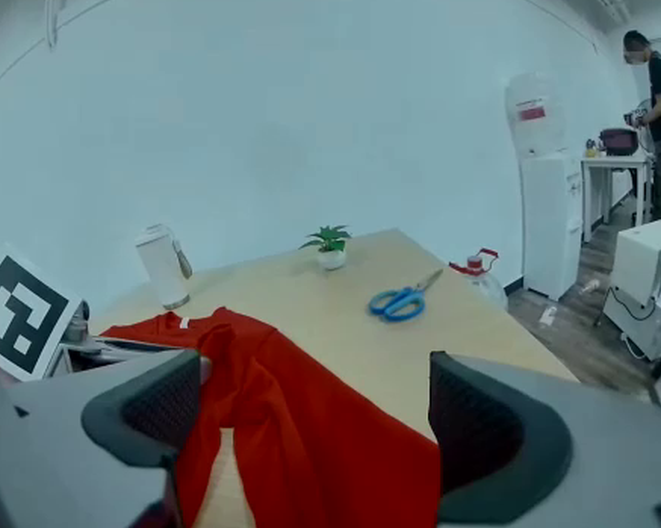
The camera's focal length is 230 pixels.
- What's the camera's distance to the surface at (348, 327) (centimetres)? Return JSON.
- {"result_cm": 29.3}
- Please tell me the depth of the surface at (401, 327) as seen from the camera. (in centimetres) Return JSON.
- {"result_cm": 26.9}
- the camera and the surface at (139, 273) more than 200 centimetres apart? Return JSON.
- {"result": false}
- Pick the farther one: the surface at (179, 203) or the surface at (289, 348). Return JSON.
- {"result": "surface at (179, 203)"}
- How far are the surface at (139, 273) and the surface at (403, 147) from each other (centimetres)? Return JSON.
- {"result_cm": 123.7}
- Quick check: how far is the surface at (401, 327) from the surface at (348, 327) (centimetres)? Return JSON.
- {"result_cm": 6.6}
